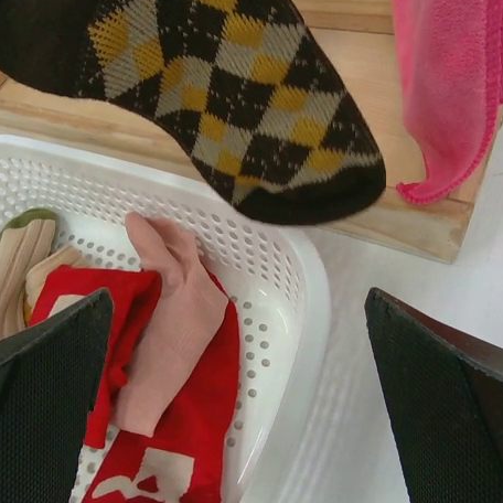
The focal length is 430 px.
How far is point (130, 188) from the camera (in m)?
0.302
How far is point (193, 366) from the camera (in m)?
0.275
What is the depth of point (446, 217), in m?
0.255
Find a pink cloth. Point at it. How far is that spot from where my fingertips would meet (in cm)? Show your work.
Where the fingertips would meet: at (237, 299), depth ≈ 14.9 cm
Pink cloth: at (190, 312), depth ≈ 28.6 cm
Forward = object depth − fingertip depth = 28.6 − 14.9 = 13.7 cm
Right of the fingertips ≈ -3.3 cm
Down from the fingertips ≈ 2.8 cm
Distance = √(forward² + right² + down²) = √(13.7² + (-3.3)² + 2.8²) = 14.4 cm
